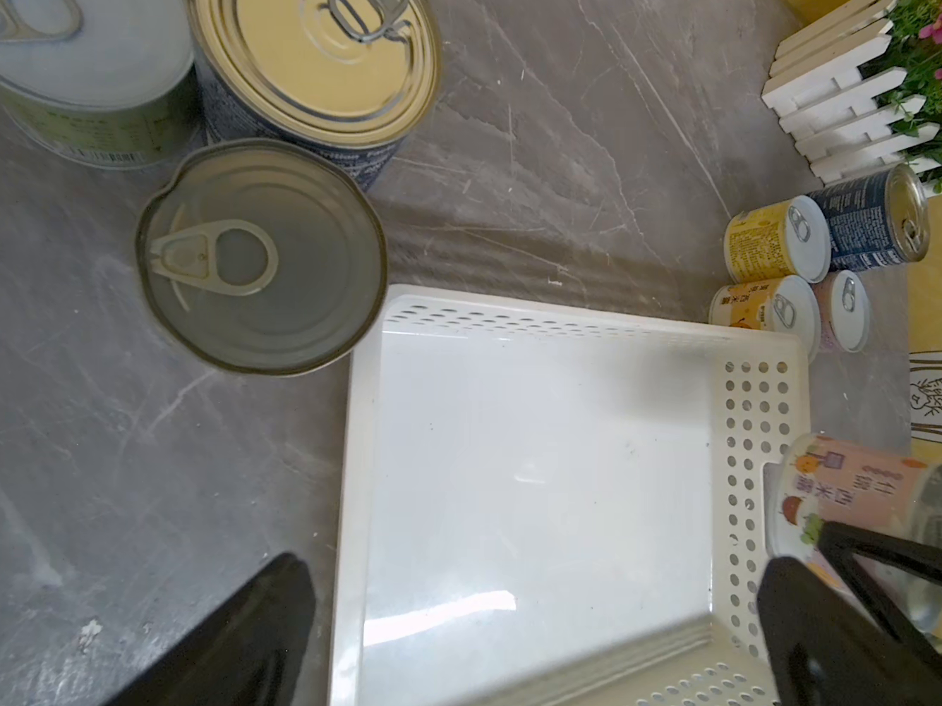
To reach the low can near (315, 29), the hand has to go left.
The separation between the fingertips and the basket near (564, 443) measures 24.7 cm.
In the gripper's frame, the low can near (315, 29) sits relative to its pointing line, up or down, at 9.7 cm up.
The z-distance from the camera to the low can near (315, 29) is 17.0 cm.
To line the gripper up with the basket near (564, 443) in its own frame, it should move 2.6 cm right and 14.2 cm down.
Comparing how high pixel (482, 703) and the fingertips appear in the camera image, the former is lower.
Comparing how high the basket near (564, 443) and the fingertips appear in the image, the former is higher.
